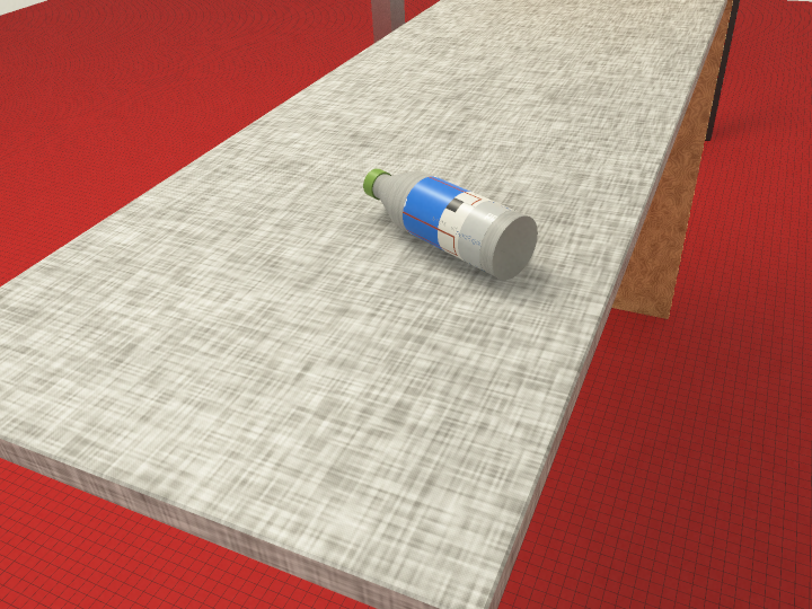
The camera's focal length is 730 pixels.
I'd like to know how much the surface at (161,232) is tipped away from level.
0°
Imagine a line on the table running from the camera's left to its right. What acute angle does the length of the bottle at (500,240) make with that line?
48°
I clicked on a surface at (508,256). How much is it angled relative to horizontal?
90°
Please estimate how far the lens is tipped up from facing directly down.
54°
